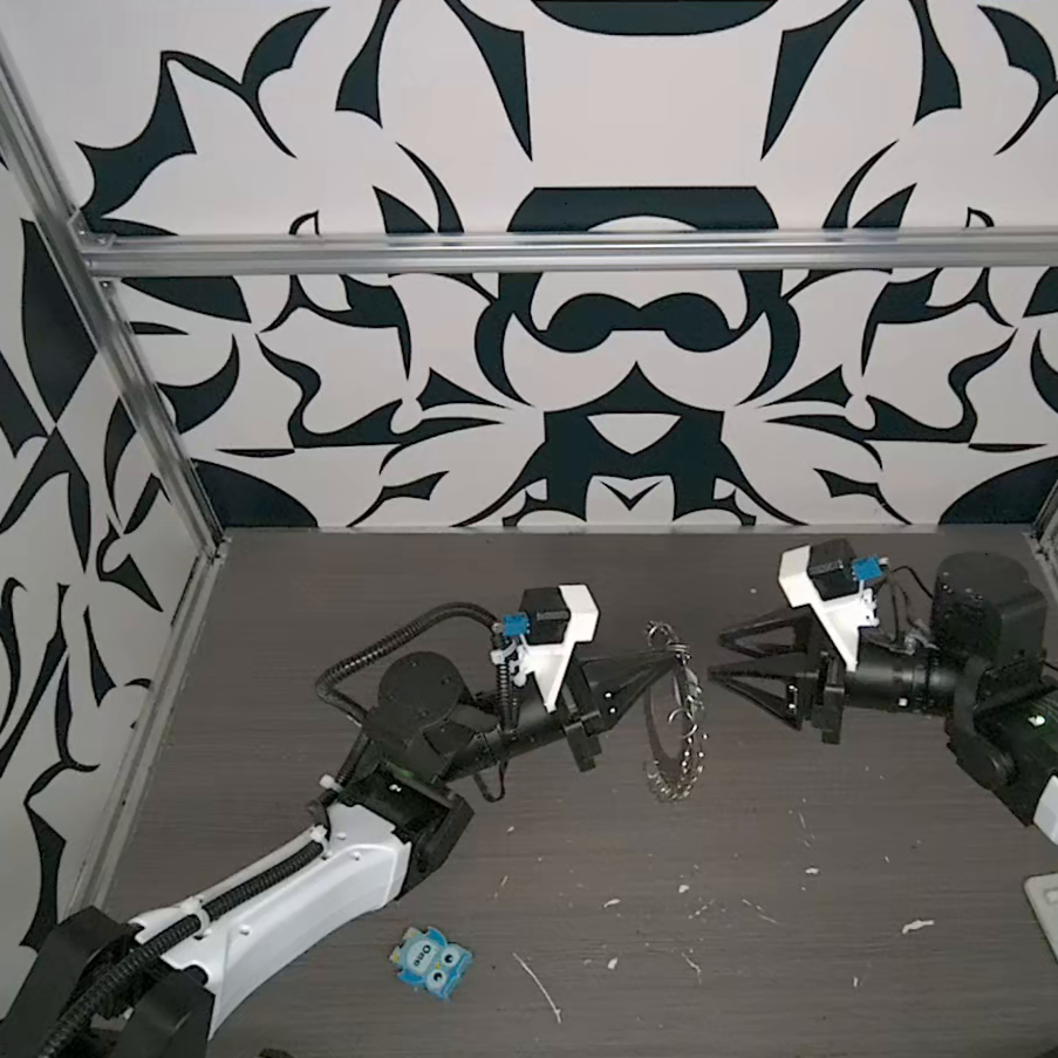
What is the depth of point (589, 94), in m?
0.84
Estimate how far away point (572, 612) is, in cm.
60.0
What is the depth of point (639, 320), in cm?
103.2
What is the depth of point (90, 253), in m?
0.93
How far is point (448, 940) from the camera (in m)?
0.86
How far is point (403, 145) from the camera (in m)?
0.87
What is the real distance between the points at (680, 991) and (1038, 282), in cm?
85.9
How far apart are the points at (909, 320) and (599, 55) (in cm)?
45.8
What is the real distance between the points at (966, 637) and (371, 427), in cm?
80.5
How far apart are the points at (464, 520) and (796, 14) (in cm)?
71.7
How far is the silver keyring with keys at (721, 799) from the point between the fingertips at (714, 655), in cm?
33.4
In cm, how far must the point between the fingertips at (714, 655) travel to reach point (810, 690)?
8.7
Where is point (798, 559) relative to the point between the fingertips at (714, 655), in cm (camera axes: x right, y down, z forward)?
4.7, -6.9, -8.0
